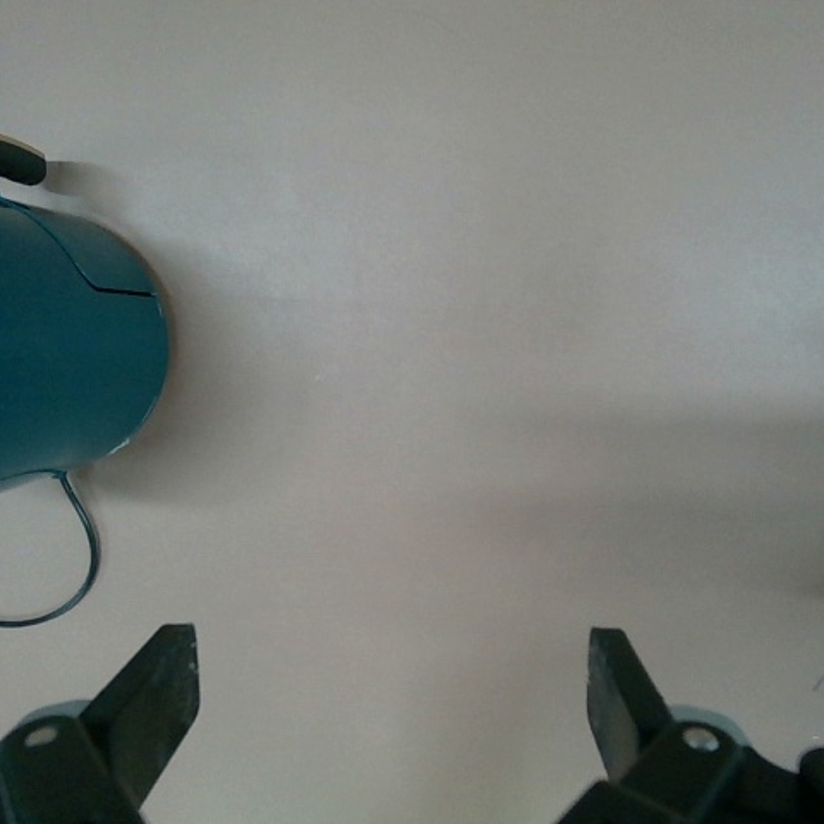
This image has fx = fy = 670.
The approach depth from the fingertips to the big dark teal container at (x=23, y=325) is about 25.0 cm.
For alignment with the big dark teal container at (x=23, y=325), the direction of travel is left.
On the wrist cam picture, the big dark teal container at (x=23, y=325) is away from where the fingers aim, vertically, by 9.8 cm up.
